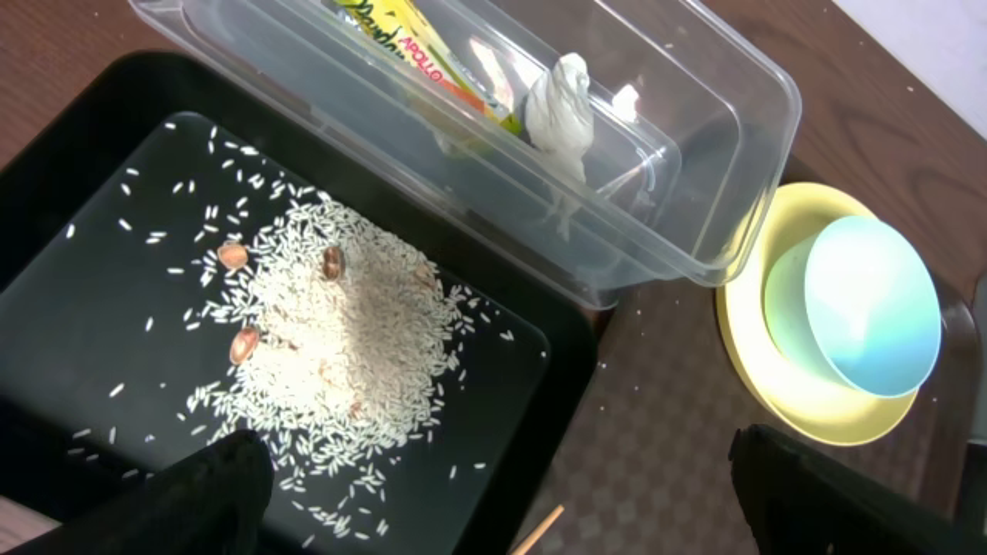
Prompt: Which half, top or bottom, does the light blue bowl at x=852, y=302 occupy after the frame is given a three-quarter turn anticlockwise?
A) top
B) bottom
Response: B

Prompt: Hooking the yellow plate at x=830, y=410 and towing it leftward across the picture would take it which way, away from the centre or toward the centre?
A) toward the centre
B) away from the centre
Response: A

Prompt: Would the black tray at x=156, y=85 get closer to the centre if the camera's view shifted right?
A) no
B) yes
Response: A

